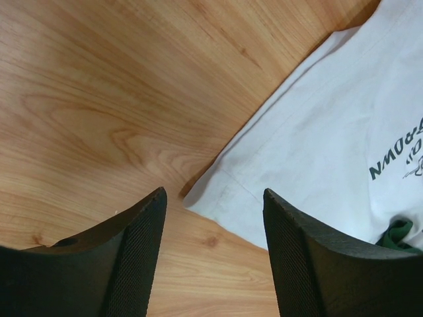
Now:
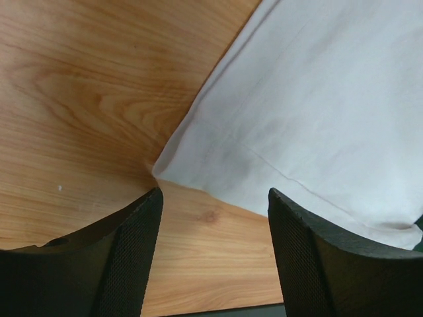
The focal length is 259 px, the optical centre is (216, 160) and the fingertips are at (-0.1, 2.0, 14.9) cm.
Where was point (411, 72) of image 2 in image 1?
[357, 144]
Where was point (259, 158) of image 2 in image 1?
[254, 199]
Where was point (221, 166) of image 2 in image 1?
[229, 203]
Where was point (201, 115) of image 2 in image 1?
[222, 166]
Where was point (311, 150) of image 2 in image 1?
[290, 193]
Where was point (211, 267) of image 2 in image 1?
[204, 286]
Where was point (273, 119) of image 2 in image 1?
[267, 171]
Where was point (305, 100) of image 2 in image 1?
[288, 159]
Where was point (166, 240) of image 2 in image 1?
[175, 258]
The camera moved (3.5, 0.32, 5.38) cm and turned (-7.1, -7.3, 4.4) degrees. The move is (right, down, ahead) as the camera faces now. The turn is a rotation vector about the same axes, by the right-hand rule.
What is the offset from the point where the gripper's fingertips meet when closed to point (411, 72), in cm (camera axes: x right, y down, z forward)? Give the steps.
Match in image 1: (357, 144)
Lens distortion: too large to triangulate
Depth ≈ 18.2 cm
Right of the camera ≈ 14.0 cm
Down from the camera ≈ -6.3 cm
Offset = (right, down, depth) − fingertips = (14.0, -6.3, 18.2) − (-0.1, 2.0, 14.9) = (14.1, -8.3, 3.3) cm
Between the fingers? no
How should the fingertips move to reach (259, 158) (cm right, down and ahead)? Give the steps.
Match in image 1: (254, 199)
Lens distortion: small
Without the rotation = (254, 199) rotated by (7.1, 7.3, -4.4) degrees = (290, 163)
Shift in x = 290 − 259 = 31 px
Pixels from centre = 290 − 216 = 74 px
Depth = (focal length × move right − pixels from centre × move ahead) ÷ shift = (259 × 3.5 − 74 × 5.38) ÷ 31 = (906.5 − 398.12) ÷ 31 = 508.38 ÷ 31 = 16.4 cm
Right of the camera = (x − centre x) × depth ÷ focal length = (259 − 216) × 16.4 ÷ 259 = 2.7 cm
Down from the camera = (y − centre y) × depth ÷ focal length = (158 − 160) × 16.4 ÷ 259 = -0.1 cm
Offset = (right, down, depth) − fingertips = (2.7, -0.1, 16.4) − (-0.1, 2.0, 14.9) = (2.8, -2.1, 1.5) cm
Between the fingers? no
